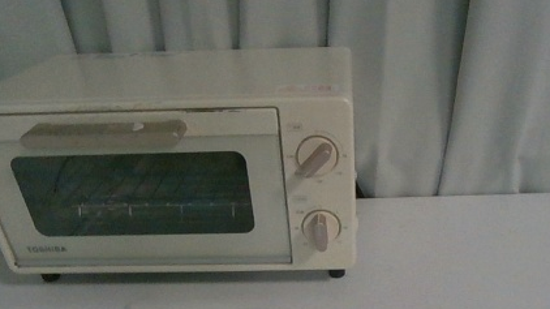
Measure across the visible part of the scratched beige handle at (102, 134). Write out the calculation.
Physical span ≈ 13.1 cm
Edges: (25, 134), (184, 134)
Span in the image = 184 - 25 = 159 px
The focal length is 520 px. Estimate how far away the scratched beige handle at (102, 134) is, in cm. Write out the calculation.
Depth = focal length · physical span / span in the image = 520 · 13.1 / 159 = 42.8 cm
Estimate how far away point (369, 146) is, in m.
0.589
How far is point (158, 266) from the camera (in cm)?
49.3
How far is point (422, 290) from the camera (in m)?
0.534
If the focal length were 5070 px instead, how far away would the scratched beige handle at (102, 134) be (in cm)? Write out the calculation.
Depth = focal length · physical span / span in the image = 5070 · 13.1 / 159 = 417.7 cm
